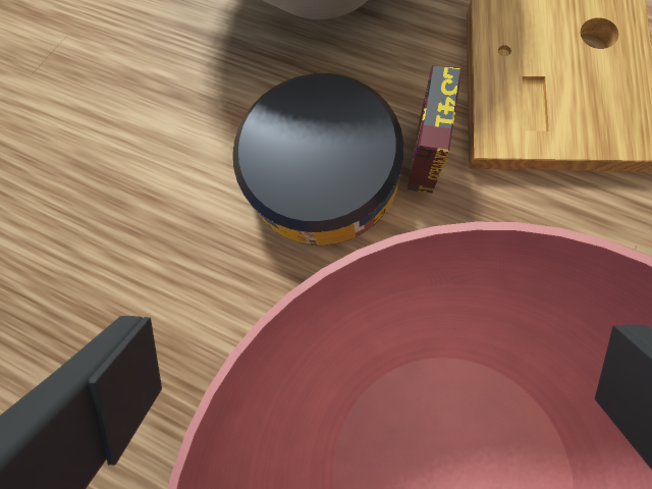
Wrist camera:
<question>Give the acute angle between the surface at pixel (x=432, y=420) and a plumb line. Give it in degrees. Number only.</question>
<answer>90</answer>
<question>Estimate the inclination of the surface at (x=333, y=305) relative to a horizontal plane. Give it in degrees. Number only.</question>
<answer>75</answer>
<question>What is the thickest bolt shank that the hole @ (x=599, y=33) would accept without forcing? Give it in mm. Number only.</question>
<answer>20</answer>
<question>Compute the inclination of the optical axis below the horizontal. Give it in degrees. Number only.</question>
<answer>75</answer>
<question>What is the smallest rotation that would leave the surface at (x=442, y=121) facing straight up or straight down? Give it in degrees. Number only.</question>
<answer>0</answer>
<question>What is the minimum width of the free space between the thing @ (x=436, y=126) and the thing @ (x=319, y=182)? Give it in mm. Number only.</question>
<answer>5</answer>
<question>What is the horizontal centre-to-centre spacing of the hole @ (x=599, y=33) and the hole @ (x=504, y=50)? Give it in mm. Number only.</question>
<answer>51</answer>
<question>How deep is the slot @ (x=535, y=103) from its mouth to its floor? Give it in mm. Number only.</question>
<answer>3</answer>
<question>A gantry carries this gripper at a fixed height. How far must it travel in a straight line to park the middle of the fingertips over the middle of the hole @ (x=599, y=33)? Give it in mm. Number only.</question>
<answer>211</answer>
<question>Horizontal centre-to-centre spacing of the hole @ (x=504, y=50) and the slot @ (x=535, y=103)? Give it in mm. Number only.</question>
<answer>35</answer>
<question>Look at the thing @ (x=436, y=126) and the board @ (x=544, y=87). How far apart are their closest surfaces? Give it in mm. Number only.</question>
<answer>14</answer>
